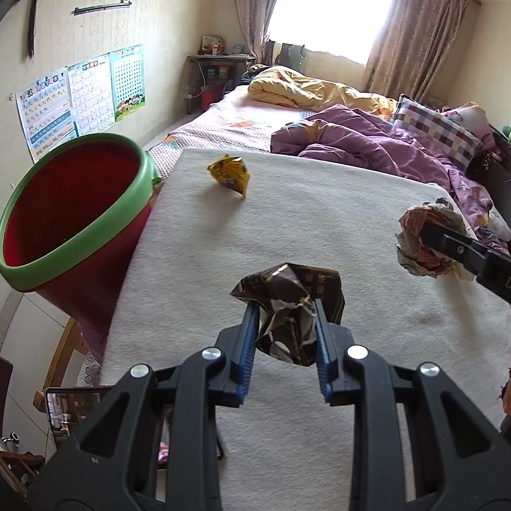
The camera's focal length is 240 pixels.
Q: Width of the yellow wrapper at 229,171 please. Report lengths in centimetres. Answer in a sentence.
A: The physical width of the yellow wrapper at 229,171 comes out to 4.1cm.
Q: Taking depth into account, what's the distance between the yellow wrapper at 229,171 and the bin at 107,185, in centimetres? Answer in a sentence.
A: A straight line from the yellow wrapper at 229,171 to the bin at 107,185 would be 20.2cm long.
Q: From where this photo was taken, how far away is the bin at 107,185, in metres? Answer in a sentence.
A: The bin at 107,185 lies at roughly 0.282m from the camera.
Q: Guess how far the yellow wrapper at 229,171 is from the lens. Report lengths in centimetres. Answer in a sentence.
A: The distance between the lens and the yellow wrapper at 229,171 is 27.2cm.
